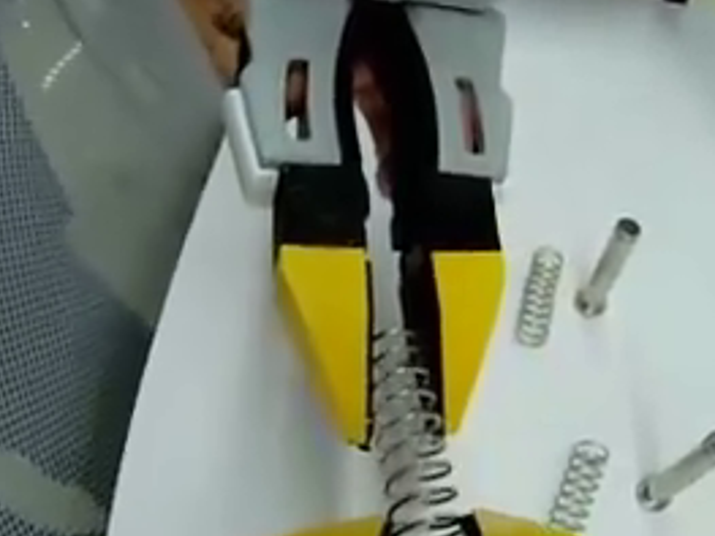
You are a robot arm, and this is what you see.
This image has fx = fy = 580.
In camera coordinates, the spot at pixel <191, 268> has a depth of 286mm.
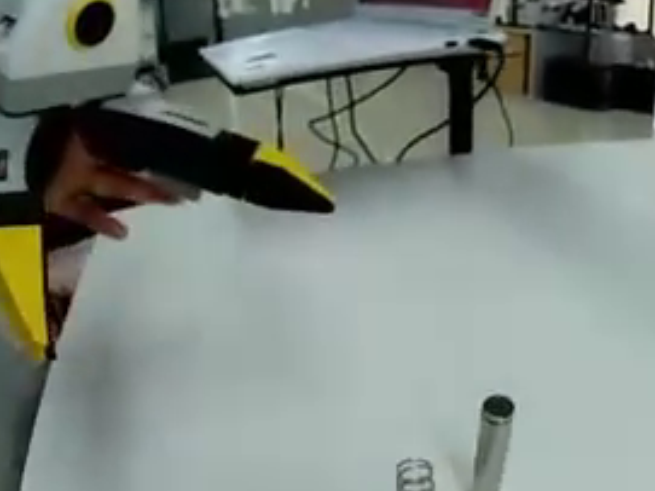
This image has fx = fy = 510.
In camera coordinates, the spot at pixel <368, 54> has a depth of 410mm.
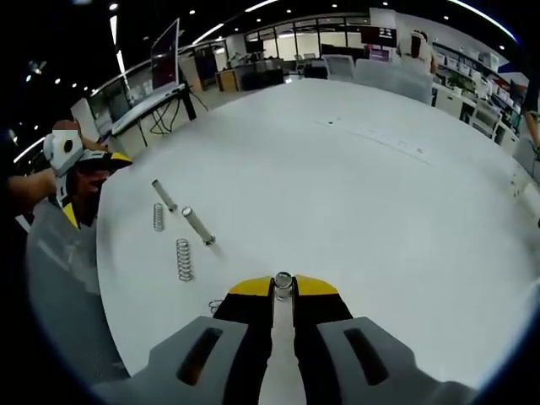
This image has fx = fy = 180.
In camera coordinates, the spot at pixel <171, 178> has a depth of 320mm.
